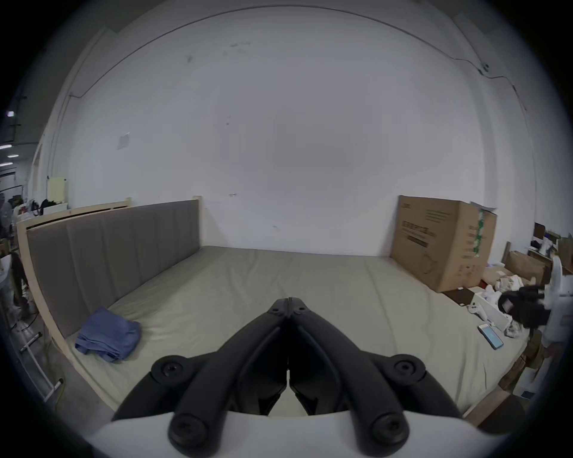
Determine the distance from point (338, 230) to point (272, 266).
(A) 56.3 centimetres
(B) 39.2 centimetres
A
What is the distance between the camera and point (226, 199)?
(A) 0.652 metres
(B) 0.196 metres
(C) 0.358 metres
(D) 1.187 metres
D
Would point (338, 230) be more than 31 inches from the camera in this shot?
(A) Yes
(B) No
A
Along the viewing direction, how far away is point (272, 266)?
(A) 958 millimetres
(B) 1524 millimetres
A
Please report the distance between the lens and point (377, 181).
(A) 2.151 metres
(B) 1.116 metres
B
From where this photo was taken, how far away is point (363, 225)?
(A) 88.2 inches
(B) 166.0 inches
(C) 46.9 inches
C
